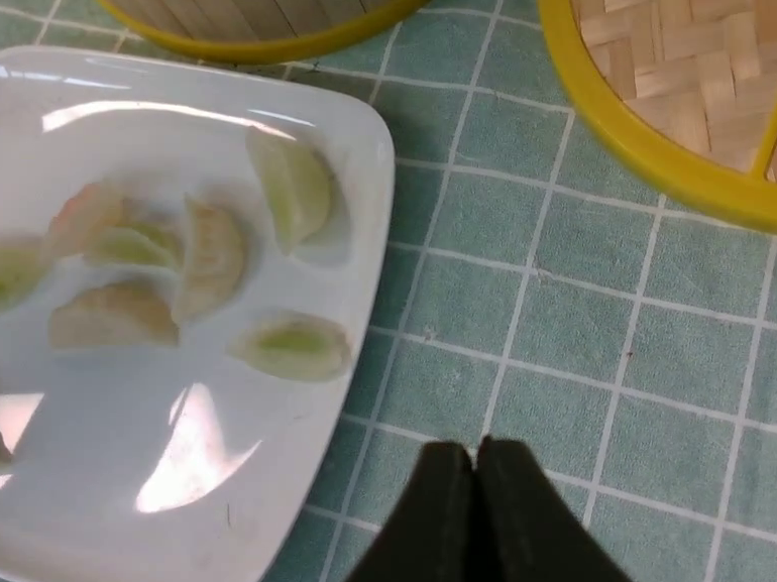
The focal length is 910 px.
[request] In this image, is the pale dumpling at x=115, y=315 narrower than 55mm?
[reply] yes
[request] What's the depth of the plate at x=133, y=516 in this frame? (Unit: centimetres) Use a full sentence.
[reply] Seen from the camera, the plate at x=133, y=516 lies at a depth of 38.7cm.
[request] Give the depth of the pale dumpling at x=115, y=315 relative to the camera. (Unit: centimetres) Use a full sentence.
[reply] The pale dumpling at x=115, y=315 lies at roughly 40.4cm from the camera.
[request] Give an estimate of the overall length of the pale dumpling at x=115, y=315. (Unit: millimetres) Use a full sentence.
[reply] The estimate for the length of the pale dumpling at x=115, y=315 is 53mm.
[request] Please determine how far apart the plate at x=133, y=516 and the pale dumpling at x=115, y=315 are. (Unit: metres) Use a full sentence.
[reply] A string stretched from the plate at x=133, y=516 to the pale dumpling at x=115, y=315 would measure 0.087m.
